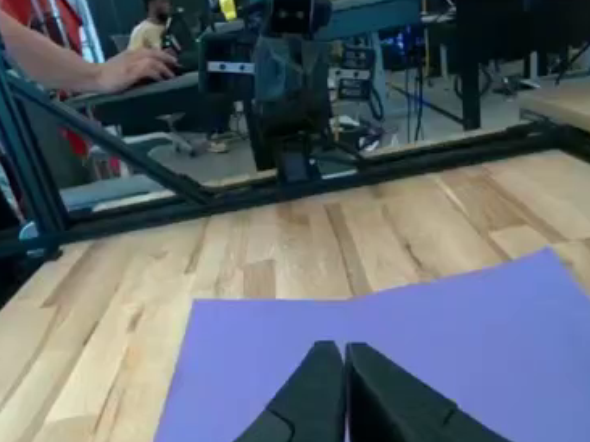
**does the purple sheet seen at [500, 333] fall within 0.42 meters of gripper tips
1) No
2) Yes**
2

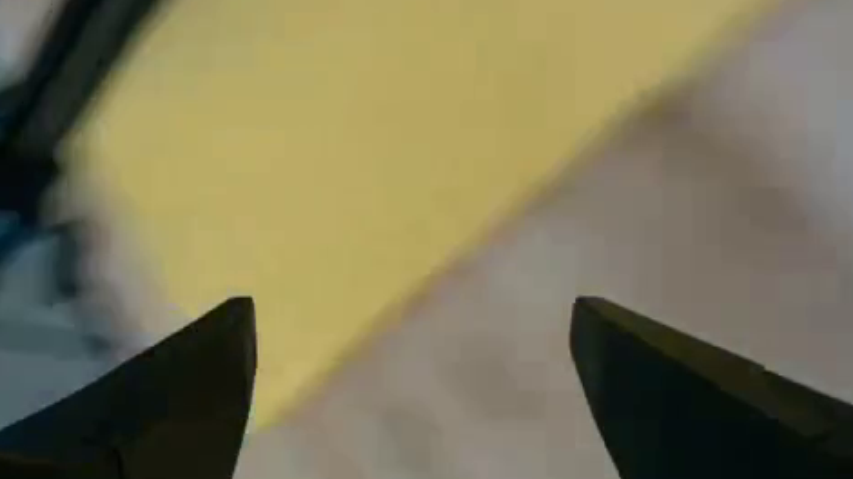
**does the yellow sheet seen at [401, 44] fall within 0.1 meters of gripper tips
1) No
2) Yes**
1

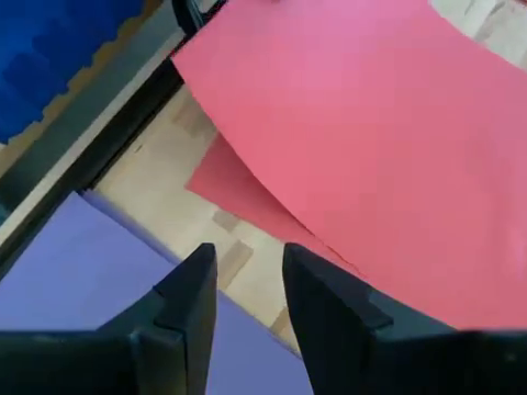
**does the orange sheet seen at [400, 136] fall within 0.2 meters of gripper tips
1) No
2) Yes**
1

